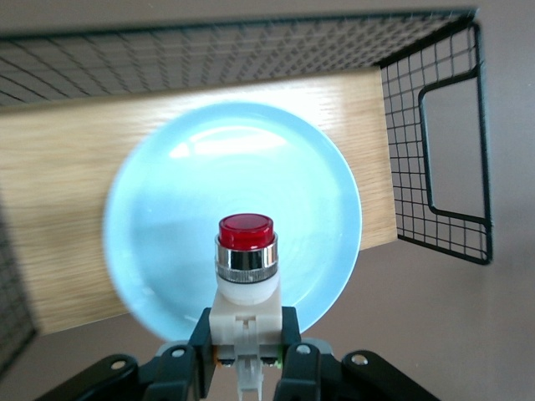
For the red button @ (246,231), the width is 2.3 cm.
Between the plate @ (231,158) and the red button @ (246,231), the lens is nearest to the red button.
